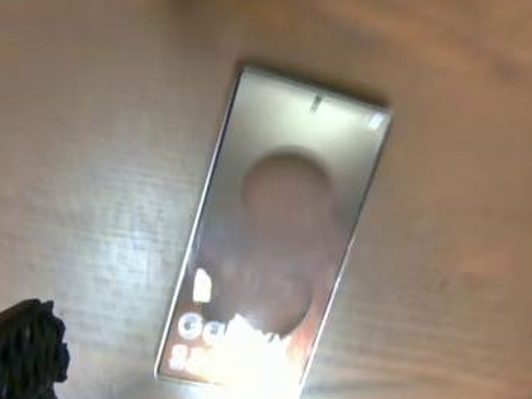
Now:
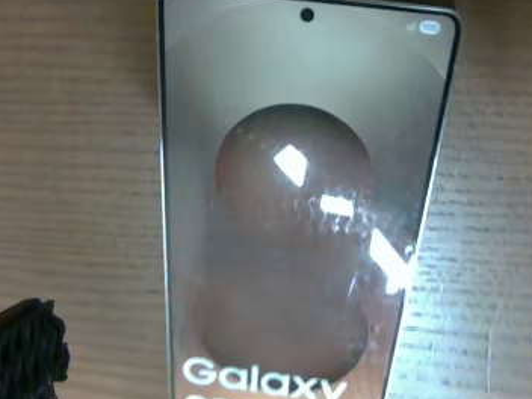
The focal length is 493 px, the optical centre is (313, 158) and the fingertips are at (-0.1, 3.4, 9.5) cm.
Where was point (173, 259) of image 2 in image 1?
[198, 239]
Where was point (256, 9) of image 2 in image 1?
[291, 92]
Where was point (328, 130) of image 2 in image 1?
[311, 171]
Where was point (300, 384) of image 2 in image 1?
[259, 336]
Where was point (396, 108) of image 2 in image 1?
[350, 162]
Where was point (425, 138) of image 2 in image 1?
[362, 182]
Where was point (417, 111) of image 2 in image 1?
[361, 166]
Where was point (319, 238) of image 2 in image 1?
[296, 236]
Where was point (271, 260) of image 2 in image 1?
[262, 246]
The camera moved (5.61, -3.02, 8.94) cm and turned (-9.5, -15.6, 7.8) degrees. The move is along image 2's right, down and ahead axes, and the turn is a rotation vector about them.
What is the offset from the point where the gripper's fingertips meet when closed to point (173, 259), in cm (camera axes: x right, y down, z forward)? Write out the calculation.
Match in image 1: (198, 239)
Lens distortion: small
Without the rotation = (198, 239) rotated by (9.5, 15.6, -7.8) degrees = (341, 161)
Parallax in x = 341 - 173 = 168 px
Pixels from centre = 341 - 313 = 28 px
Depth = (focal length * move right - pixels from centre * move ahead) / parallax = (493 * 5.61 - 28 * 8.94) / 168 = (2765.73 - 250.32) / 168 = 2515.41 / 168 = 15.0 cm
Right of the camera = (x - centre x) * depth / focal length = (173 - 313) * 15.0 / 493 = -4.3 cm
Down from the camera = (y - centre y) * depth / focal length = (259 - 158) * 15.0 / 493 = 3.1 cm
From the fingertips = (right, down, depth) - fingertips = (-4.3, 3.1, 15.0) - (-0.1, 3.4, 9.5) = (-4.2, -0.3, 5.5) cm
Between the fingers? no
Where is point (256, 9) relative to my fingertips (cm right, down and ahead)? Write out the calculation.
Match in image 1: (291, 92)
Lens distortion: small
Without the rotation = (291, 92) rotated by (9.5, 15.6, -7.8) degrees = (414, -2)
Parallax in x = 414 - 256 = 158 px
Pixels from centre = 414 - 313 = 101 px
Depth = (focal length * move right - pixels from centre * move ahead) / parallax = (493 * 5.61 - 101 * 8.94) / 158 = (2765.73 - 902.94) / 158 = 1862.79 / 158 = 11.8 cm
Right of the camera = (x - centre x) * depth / focal length = (256 - 313) * 11.8 / 493 = -1.4 cm
Down from the camera = (y - centre y) * depth / focal length = (9 - 158) * 11.8 / 493 = -3.6 cm
From the fingertips = (right, down, depth) - fingertips = (-1.4, -3.6, 11.8) - (-0.1, 3.4, 9.5) = (-1.3, -7.0, 2.3) cm
Between the fingers? no
